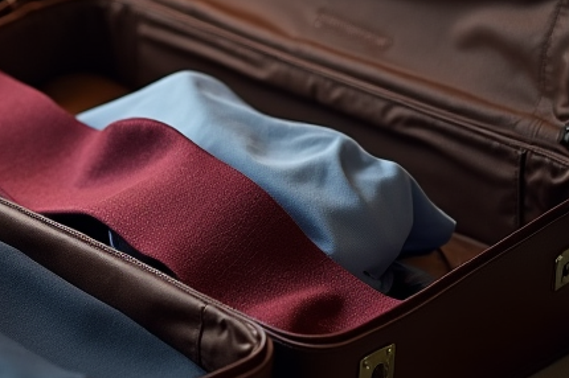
measured depth of the folded clothing at (298, 173) (centimetres):
152
